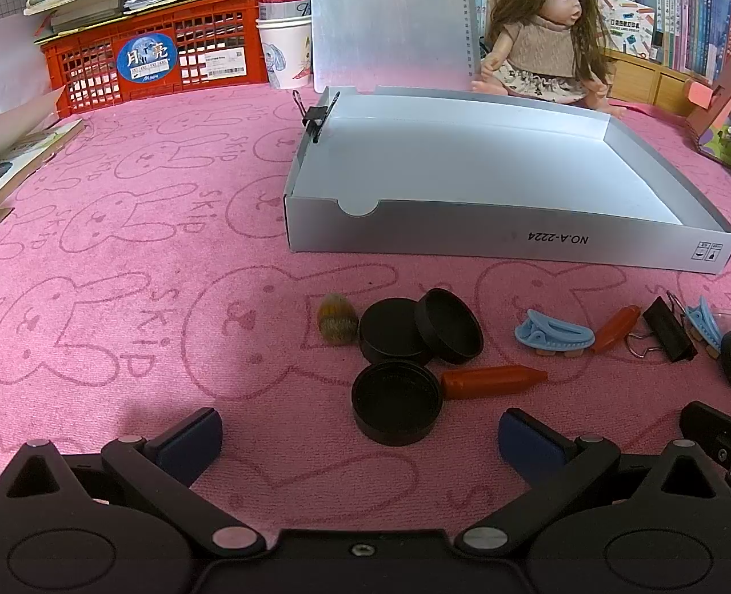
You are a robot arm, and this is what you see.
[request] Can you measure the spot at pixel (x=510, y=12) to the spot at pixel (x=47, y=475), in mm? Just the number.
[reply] 626
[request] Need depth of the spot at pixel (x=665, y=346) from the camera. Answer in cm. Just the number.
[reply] 17.7
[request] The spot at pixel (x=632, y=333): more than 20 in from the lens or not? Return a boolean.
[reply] False
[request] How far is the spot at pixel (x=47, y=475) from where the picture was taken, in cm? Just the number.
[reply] 6.8
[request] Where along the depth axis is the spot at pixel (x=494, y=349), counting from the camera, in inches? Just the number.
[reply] 7.2
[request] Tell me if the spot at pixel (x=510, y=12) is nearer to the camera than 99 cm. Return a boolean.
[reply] True
